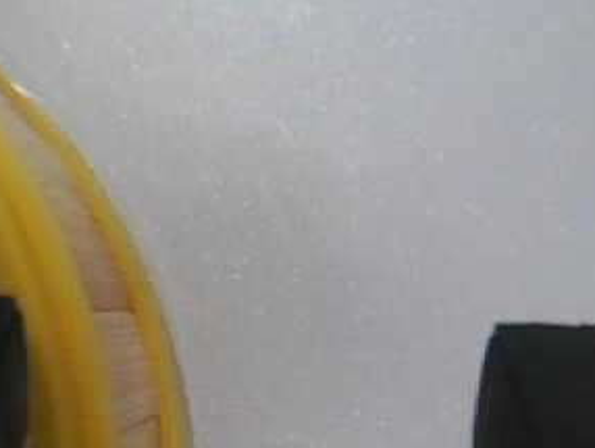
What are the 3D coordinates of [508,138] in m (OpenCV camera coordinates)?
(0.040, -0.016, 0.197)

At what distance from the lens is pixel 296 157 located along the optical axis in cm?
19.8

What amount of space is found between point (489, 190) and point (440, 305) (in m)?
0.024

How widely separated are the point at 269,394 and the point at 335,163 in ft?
0.149

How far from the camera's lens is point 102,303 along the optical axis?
0.154 metres

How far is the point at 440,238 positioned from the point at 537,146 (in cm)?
2.6

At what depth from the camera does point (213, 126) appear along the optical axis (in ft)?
0.652

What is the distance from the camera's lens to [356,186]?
0.196m

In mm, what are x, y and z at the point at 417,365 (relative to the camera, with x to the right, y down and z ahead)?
(22, 26, 192)

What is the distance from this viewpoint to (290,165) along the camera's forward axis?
0.197m

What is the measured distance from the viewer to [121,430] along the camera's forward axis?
140 mm

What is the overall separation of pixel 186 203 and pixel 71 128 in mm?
28

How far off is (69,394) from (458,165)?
9.6 centimetres

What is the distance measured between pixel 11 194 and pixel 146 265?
2.59 inches

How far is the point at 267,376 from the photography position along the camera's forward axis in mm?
193

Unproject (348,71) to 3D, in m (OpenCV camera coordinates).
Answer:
(0.010, -0.030, 0.199)

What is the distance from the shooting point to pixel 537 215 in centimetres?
19.5

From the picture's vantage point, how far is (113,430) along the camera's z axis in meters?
0.135
